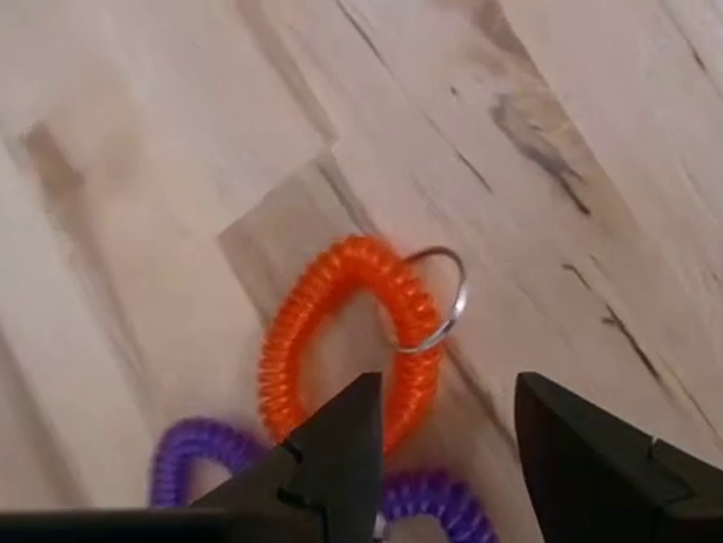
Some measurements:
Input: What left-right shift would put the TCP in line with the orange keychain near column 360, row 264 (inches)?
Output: 0.8in left to line up with the orange keychain near column 360, row 264.
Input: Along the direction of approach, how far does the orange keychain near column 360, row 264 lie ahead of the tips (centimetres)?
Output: Roughly 2.2cm ahead of the tips.
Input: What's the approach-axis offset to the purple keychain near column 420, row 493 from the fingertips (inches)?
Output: Close to 0.2in.
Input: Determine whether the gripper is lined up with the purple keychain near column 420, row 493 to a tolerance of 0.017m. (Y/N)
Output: N
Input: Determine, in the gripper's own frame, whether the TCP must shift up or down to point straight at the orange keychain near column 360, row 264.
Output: In the end effector's frame, pointing straight at the orange keychain near column 360, row 264 requires the gripper to move up.
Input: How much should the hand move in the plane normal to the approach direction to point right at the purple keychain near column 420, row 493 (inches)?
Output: Aligning the claw with the purple keychain near column 420, row 493 in gripper coordinates takes 0.3in left and 1.1in down.
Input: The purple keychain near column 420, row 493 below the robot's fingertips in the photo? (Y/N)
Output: Y.
